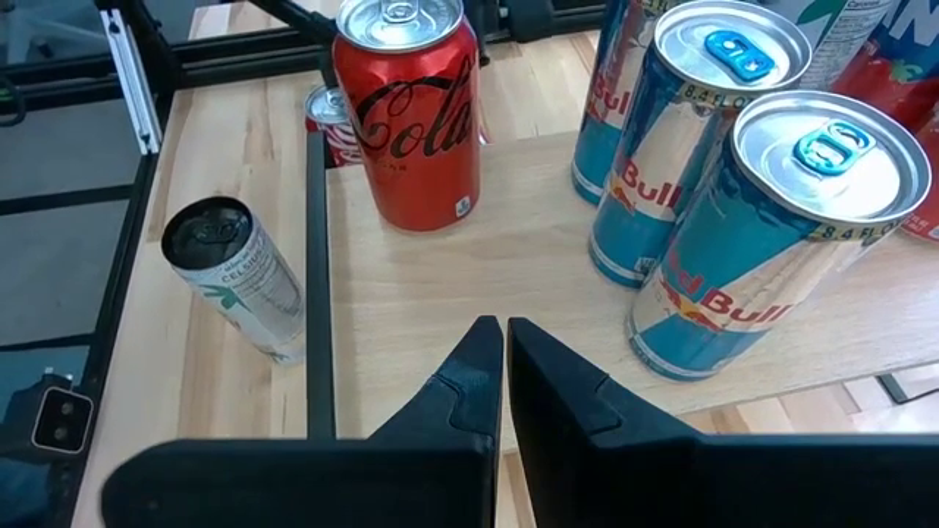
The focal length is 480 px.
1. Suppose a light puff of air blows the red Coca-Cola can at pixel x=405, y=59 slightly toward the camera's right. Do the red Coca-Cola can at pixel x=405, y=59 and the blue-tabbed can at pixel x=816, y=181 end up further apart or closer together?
closer together
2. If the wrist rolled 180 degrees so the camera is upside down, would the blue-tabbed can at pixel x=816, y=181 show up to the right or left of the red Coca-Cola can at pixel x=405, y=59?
left
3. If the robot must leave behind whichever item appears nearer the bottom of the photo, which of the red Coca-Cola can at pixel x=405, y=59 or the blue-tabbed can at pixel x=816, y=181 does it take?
the red Coca-Cola can
